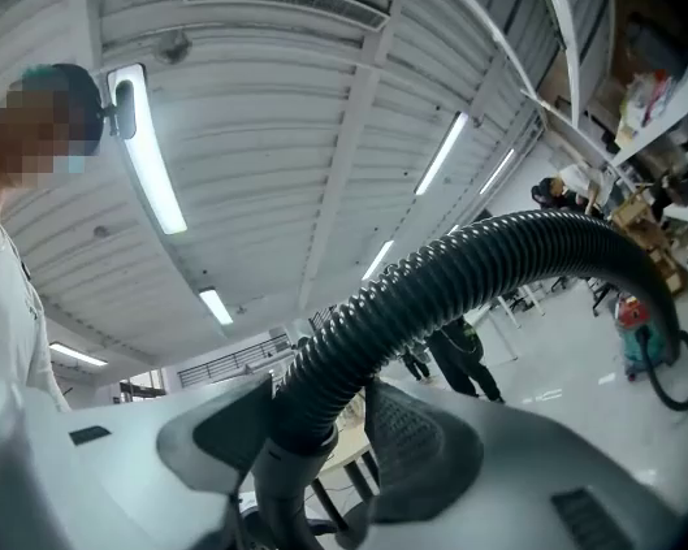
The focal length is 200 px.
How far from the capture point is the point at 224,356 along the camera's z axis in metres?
4.655

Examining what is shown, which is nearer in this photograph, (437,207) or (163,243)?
(163,243)

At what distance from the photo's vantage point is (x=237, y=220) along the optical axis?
6.230ft

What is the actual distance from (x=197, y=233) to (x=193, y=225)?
0.119m

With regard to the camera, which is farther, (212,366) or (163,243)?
(212,366)

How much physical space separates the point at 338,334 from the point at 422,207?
4.311 m

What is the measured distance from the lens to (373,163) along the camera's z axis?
227.7 cm

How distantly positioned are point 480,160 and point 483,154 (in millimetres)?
164

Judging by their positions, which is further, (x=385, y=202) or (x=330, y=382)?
(x=385, y=202)

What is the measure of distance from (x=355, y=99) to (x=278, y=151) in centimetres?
82.6

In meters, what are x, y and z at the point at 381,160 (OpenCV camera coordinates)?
(0.498, -1.428, 2.303)

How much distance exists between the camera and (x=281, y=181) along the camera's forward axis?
1829 millimetres

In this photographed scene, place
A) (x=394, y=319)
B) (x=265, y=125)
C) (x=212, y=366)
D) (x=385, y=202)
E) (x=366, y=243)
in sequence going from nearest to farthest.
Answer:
(x=394, y=319)
(x=265, y=125)
(x=385, y=202)
(x=366, y=243)
(x=212, y=366)

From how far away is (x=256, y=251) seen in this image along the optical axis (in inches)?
96.58

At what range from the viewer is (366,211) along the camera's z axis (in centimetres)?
302.9

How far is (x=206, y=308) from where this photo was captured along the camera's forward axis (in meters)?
2.579

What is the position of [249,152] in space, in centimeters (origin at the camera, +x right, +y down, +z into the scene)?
(-77.3, -105.1, 140.3)

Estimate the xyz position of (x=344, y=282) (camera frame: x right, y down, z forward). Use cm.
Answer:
(0.3, 19.0, 478.7)

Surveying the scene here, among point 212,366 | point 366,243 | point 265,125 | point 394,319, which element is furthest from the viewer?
point 212,366

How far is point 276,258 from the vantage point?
2786mm

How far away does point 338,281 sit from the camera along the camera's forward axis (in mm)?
4586

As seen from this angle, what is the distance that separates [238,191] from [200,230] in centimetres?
59.5

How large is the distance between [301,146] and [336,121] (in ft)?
1.326
